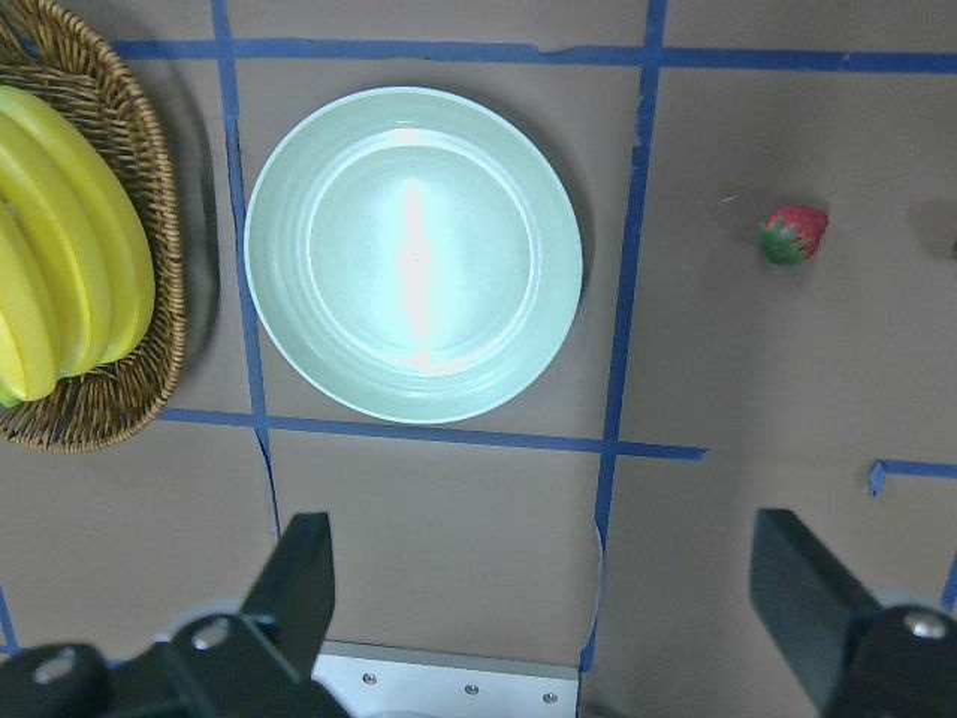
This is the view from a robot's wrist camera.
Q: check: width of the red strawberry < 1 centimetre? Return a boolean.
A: False
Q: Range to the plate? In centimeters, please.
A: The plate sits about 41.7 centimetres away.
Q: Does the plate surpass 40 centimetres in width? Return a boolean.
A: False
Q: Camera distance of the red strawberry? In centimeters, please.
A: It's roughly 37.0 centimetres from the lens.
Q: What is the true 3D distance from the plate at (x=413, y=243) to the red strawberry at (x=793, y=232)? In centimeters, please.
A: They're about 21.2 centimetres apart.
